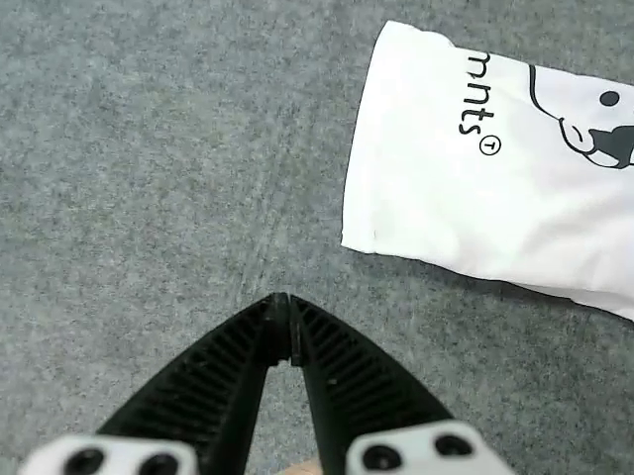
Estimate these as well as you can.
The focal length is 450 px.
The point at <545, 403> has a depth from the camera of 25.0 centimetres.
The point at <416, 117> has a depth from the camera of 27.6 centimetres.
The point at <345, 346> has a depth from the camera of 10.6 centimetres.
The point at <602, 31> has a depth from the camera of 28.4 centimetres.
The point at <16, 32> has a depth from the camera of 32.0 centimetres.
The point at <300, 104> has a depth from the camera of 29.2 centimetres.
